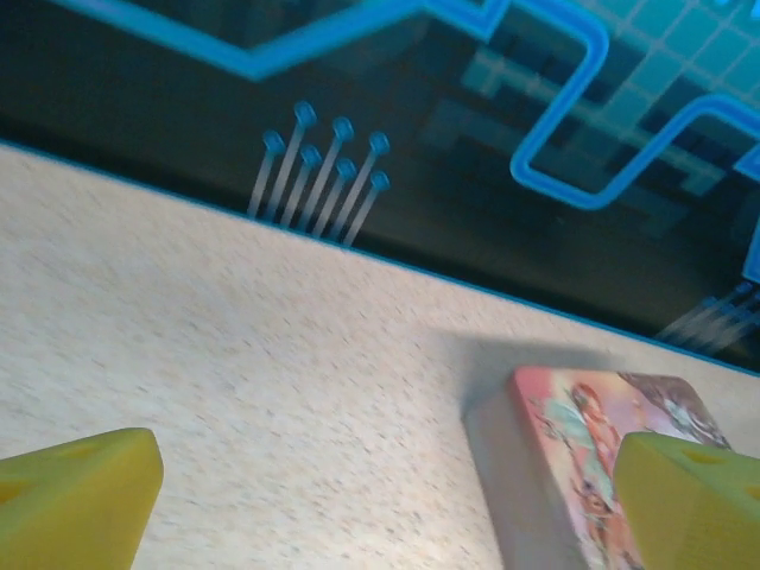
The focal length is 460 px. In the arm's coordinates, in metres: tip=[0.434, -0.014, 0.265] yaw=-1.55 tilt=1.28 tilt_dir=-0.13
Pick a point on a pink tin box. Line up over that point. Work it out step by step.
Pink tin box: pixel (600, 469)
Going straight down, the gripper lands: below the image
Error right in the image ≈ 0.261 m
Error up in the image ≈ 0.105 m
Image right, in the arm's axes = (cos(yaw), sin(yaw)) = (cos(-1.55), sin(-1.55)) = (0.021, -1.000)
Image up, in the arm's axes = (-sin(yaw), cos(yaw)) = (1.000, 0.021)
Move = error right × image right + error up × image up = 0.261 × (0.021, -1.000) + 0.105 × (1.000, 0.021) = (0.110, -0.259) m
New position = tip + move = (0.434, -0.014) + (0.110, -0.259) = (0.544, -0.273) m
Length of the move = √(0.110² + (-0.259)²) = 0.281 m
Lined up to begin with (within 0.02 m)? 0.281 ≥ 0.02, so no
